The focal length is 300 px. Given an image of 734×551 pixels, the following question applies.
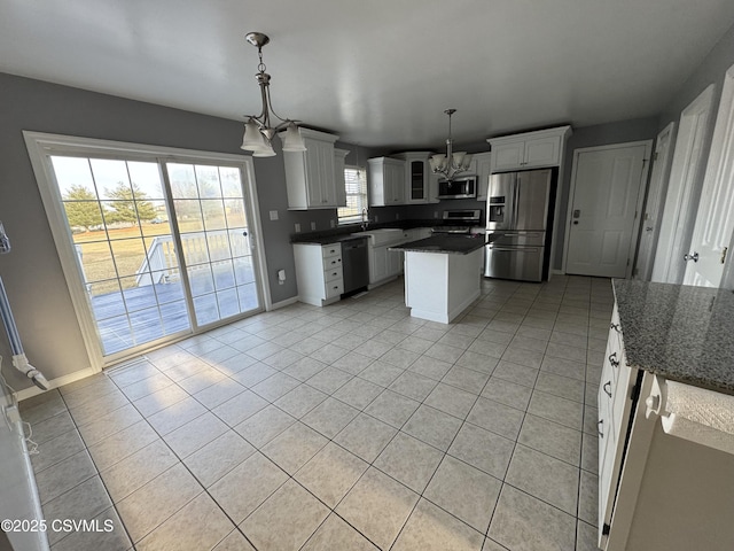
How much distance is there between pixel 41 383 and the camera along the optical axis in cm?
225

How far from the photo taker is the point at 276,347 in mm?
3045

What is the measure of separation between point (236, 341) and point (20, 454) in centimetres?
175

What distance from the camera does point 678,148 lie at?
298 centimetres

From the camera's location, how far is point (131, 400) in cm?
230

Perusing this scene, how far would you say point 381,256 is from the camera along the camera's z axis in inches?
198

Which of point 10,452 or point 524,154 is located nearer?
point 10,452

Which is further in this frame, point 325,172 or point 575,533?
point 325,172

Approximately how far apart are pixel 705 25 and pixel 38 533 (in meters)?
4.49

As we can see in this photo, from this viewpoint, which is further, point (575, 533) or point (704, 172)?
point (704, 172)

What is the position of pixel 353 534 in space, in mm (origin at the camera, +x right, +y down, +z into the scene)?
(-57, 1123, 1291)

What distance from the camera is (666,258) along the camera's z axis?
292 centimetres

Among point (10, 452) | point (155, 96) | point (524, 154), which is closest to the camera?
point (10, 452)

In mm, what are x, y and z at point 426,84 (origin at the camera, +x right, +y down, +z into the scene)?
(540, -1747, 2721)

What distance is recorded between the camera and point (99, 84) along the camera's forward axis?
2387mm

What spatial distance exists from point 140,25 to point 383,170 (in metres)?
4.20

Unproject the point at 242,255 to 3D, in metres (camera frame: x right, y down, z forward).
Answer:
(-1.60, -0.26, 3.82)

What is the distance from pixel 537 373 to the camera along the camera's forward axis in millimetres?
2387

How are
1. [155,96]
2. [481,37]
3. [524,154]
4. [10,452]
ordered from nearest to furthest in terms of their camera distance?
[10,452], [481,37], [155,96], [524,154]

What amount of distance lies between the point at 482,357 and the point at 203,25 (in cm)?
308

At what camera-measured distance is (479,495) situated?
4.72 feet

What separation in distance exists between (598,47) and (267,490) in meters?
3.57

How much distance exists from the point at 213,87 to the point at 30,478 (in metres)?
2.91
